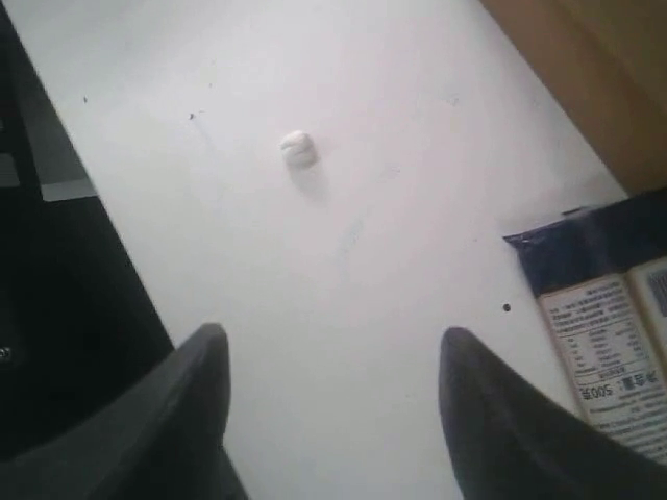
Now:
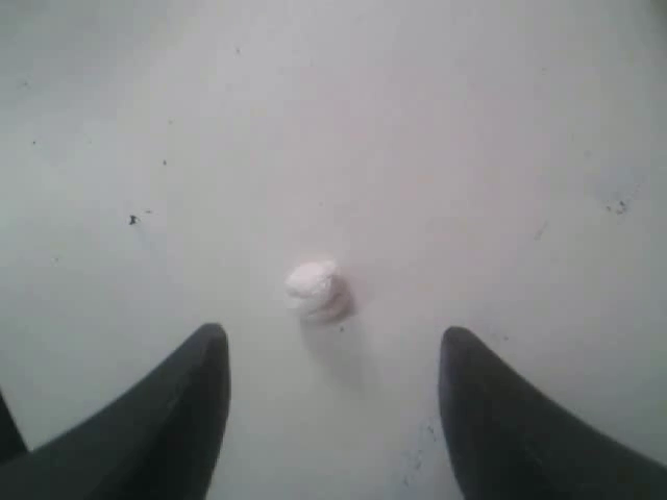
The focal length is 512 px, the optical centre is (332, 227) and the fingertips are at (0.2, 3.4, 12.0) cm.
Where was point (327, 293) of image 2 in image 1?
[303, 142]
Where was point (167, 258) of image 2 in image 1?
[212, 136]
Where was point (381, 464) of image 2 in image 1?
[334, 241]
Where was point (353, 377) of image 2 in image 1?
[318, 195]
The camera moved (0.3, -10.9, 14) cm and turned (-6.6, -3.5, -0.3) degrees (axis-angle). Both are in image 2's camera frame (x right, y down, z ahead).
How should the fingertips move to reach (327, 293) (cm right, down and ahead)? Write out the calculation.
Same point in image 1: (303, 142)
Lens distortion: small
With the camera's turn undone = (303, 142) rotated by (6.6, 3.5, 0.3) degrees = (335, 80)
Shift in y = 80 − 293 = -213 px
Pixels from centre = 80 − 227 = -147 px
Depth = (focal length × move down − pixels from centre × move ahead) / shift = (512 × (-10.9) − (-147) × 14) / (-213) = (-5580.8 − (-2058)) / (-213) = -3522.8 / (-213) = 16.5 cm
Right of the camera = (x − centre x) × depth / focal length = (327 − 332) × 16.5 / 512 = -0.2 cm
Down from the camera = (y − centre y) × depth / focal length = (293 − 227) × 16.5 / 512 = 2.1 cm
From the fingertips = (right, down, depth) − fingertips = (-0.2, 2.1, 16.5) − (0.2, 3.4, 12.0) = (-0.4, -1.3, 4.5) cm
Between the fingers? no
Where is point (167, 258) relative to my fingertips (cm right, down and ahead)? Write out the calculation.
Same point in image 1: (212, 136)
Lens distortion: small
With the camera's turn undone = (212, 136) rotated by (6.6, 3.5, 0.3) degrees = (242, 75)
Shift in y = 75 − 258 = -183 px
Pixels from centre = 75 − 227 = -152 px
Depth = (focal length × move down − pixels from centre × move ahead) / shift = (512 × (-10.9) − (-152) × 14) / (-183) = (-5580.8 − (-2128)) / (-183) = -3452.8 / (-183) = 18.9 cm
Right of the camera = (x − centre x) × depth / focal length = (167 − 332) × 18.9 / 512 = -6.1 cm
Down from the camera = (y − centre y) × depth / focal length = (258 − 227) × 18.9 / 512 = 1.1 cm
From the fingertips = (right, down, depth) − fingertips = (-6.1, 1.1, 18.9) − (0.2, 3.4, 12.0) = (-6.3, -2.3, 6.9) cm
Between the fingers? no
